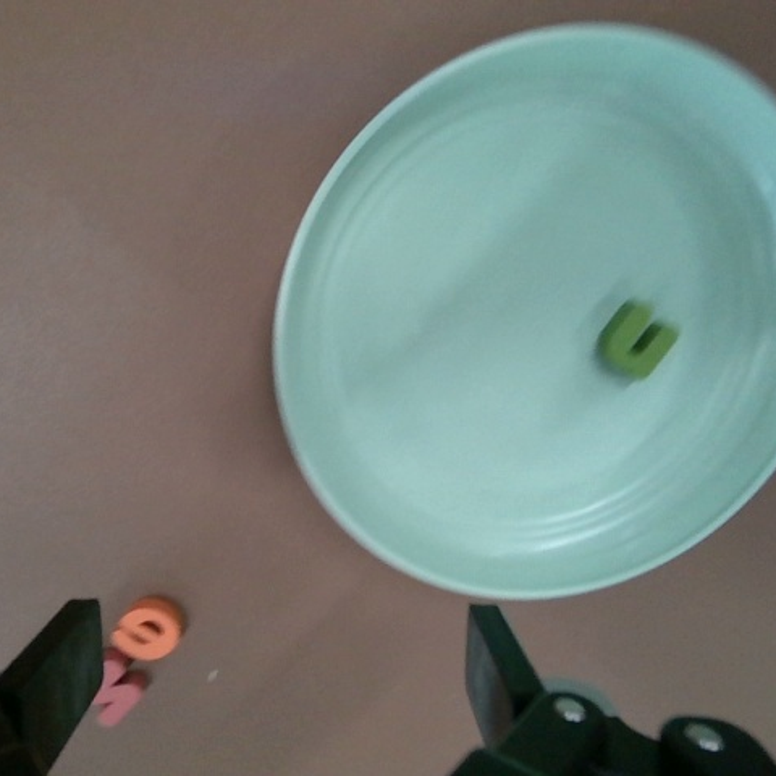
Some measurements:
Does the green plate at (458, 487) lie on the left-hand or right-hand side of the gripper?
Answer:
right
How far forward of the tool tip is the green plate, along the tool axis?
Answer:
roughly 88 mm
